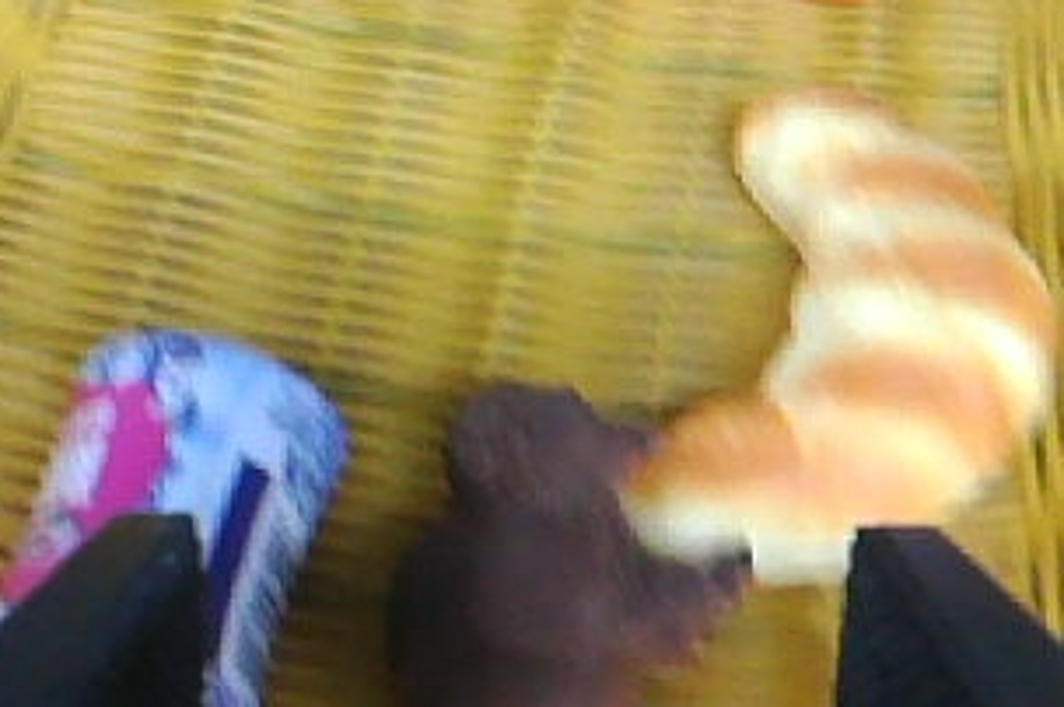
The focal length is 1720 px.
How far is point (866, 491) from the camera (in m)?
0.301
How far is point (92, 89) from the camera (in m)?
0.371
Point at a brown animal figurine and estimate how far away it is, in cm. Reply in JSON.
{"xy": [530, 614], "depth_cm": 28.3}
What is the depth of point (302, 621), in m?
0.309
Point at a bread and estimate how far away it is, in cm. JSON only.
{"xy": [904, 386], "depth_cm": 30.4}
